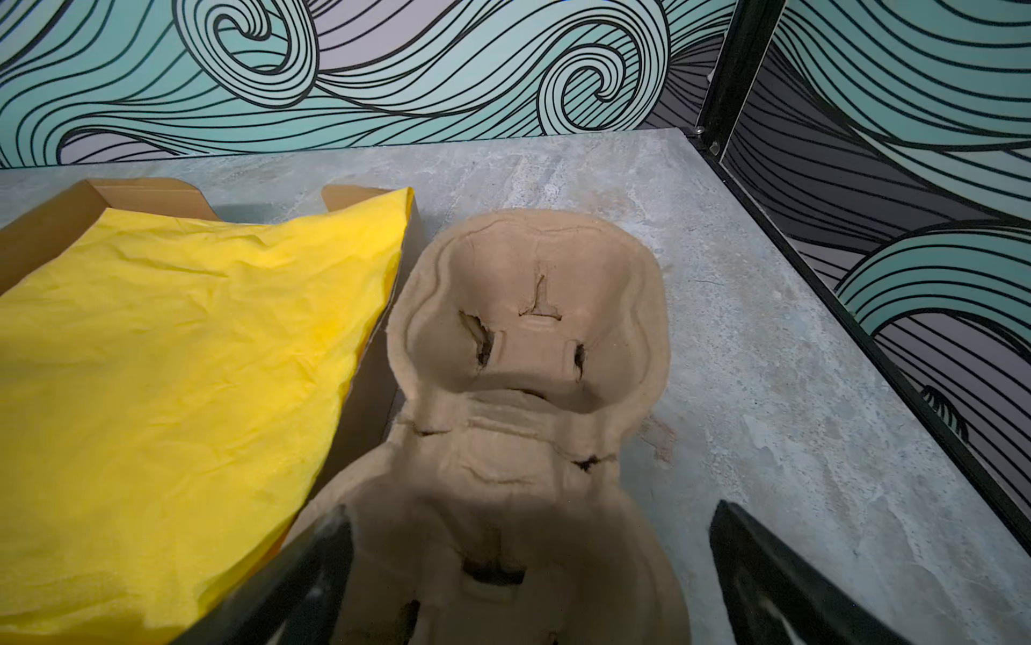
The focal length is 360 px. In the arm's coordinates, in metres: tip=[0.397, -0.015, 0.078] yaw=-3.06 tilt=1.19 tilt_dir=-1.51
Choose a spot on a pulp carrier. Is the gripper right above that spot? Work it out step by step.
Pulp carrier: pixel (535, 313)
Spot straight below the gripper: (519, 574)
Error right in the picture ≈ 0.007 m
Error up in the picture ≈ 0.105 m
Picture right, in the arm's axes = (cos(yaw), sin(yaw)) = (cos(-3.06), sin(-3.06)) = (-0.997, -0.082)
Picture up, in the arm's axes = (-sin(yaw), cos(yaw)) = (0.082, -0.997)
Move = error right * picture right + error up * picture up = 0.007 * (-0.997, -0.082) + 0.105 * (0.082, -0.997) = (0.002, -0.105) m
New position = tip + move = (0.397, -0.015) + (0.002, -0.105) = (0.399, -0.120) m
Distance to move = sqrt(0.002^2 + (-0.105)^2) = 0.105 m
Lined up (within 0.02 m)? 0.105 >= 0.02, so no
